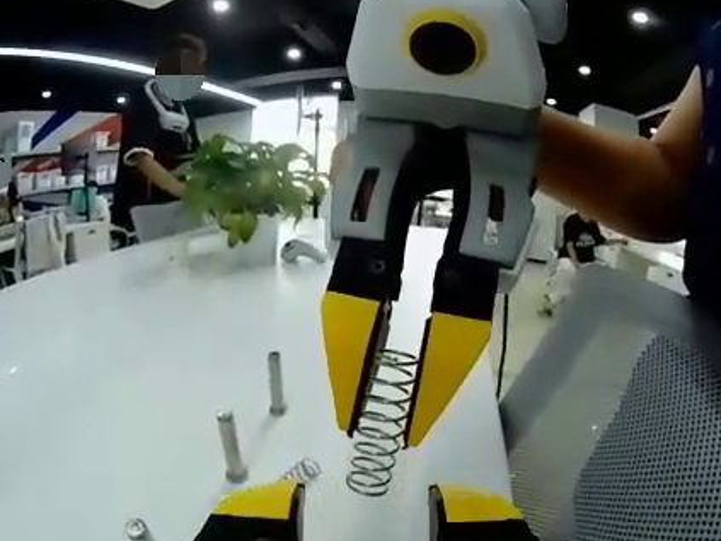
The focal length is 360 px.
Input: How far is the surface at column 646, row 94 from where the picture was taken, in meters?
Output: Looks like 3.199 m.
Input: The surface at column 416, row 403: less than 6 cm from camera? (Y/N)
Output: N
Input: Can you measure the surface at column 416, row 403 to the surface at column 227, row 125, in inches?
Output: Roughly 241.0 in.
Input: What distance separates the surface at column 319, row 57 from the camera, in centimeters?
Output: Roughly 412.6 cm from the viewpoint.
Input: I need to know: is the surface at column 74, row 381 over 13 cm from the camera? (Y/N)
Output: Y
